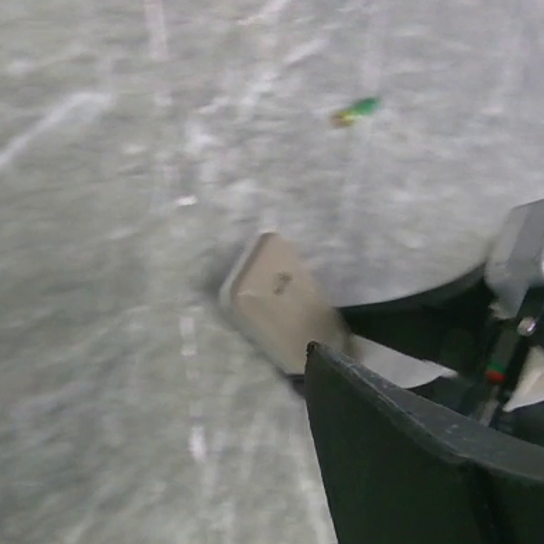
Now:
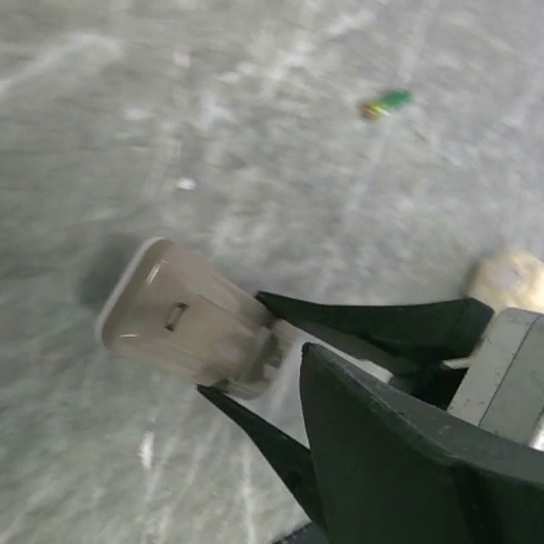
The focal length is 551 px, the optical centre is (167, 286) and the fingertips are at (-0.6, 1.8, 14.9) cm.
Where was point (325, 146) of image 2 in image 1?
[308, 155]
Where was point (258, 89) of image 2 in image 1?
[235, 115]
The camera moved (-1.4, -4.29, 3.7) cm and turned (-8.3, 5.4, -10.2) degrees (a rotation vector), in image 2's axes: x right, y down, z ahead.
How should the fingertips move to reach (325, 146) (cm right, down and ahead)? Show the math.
Same point in image 1: (308, 155)
Lens distortion: small
With the camera's turn undone = (308, 155) rotated by (8.3, -5.4, 10.2) degrees = (287, 95)
Disparity in y = 95 - 146 = -51 px
Pixels from centre = 95 - 286 = -191 px
Depth = (focal length · move down - pixels from centre · move ahead) / disparity = (551 · (-4.29) - (-191) · 3.7) / (-51) = (-2363.79 - (-706.7)) / (-51) = -1657.09 / (-51) = 32.5 cm
Right of the camera = (x - centre x) · depth / focal length = (325 - 167) · 32.5 / 551 = 9.3 cm
Down from the camera = (y - centre y) · depth / focal length = (146 - 286) · 32.5 / 551 = -8.3 cm
Offset = (right, down, depth) - fingertips = (9.3, -8.3, 32.5) - (-0.6, 1.8, 14.9) = (9.9, -10.1, 17.6) cm
Between the fingers? no
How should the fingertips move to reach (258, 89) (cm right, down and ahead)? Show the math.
Same point in image 1: (235, 115)
Lens distortion: small
With the camera's turn undone = (235, 115) rotated by (8.3, -5.4, 10.2) degrees = (223, 37)
Disparity in y = 37 - 89 = -52 px
Pixels from centre = 37 - 286 = -249 px
Depth = (focal length · move down - pixels from centre · move ahead) / disparity = (551 · (-4.29) - (-249) · 3.7) / (-52) = (-2363.79 - (-921.3)) / (-52) = -1442.49 / (-52) = 27.7 cm
Right of the camera = (x - centre x) · depth / focal length = (258 - 167) · 27.7 / 551 = 4.6 cm
Down from the camera = (y - centre y) · depth / focal length = (89 - 286) · 27.7 / 551 = -9.9 cm
Offset = (right, down, depth) - fingertips = (4.6, -9.9, 27.7) - (-0.6, 1.8, 14.9) = (5.2, -11.7, 12.8) cm
Between the fingers? no
